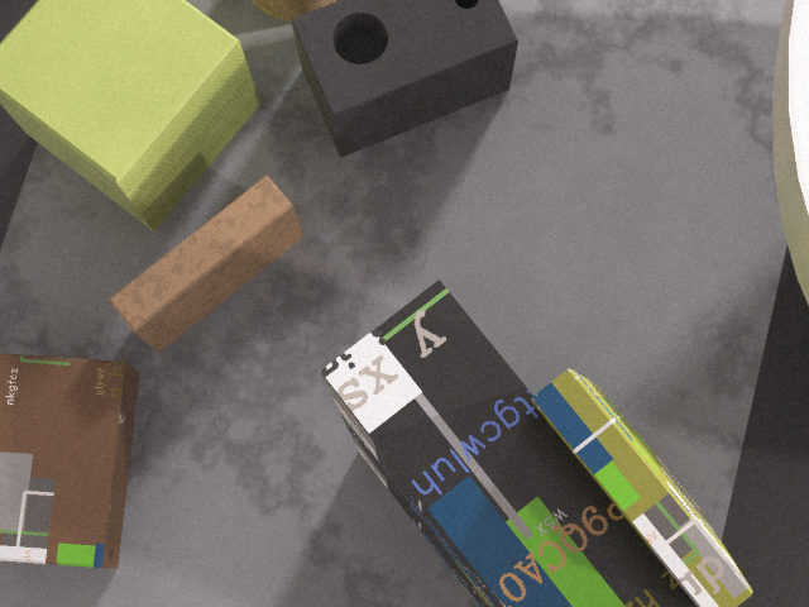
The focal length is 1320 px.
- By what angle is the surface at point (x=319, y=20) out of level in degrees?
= 0
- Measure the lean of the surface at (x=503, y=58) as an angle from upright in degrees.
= 0
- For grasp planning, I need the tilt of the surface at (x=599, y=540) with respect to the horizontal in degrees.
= 0
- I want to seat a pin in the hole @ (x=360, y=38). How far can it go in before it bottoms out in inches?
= 0.6
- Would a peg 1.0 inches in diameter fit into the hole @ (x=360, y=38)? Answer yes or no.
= No
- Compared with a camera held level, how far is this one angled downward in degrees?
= 78
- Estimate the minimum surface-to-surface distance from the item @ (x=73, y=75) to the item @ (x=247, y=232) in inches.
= 0.8
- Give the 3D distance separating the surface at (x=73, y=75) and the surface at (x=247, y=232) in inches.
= 2.7
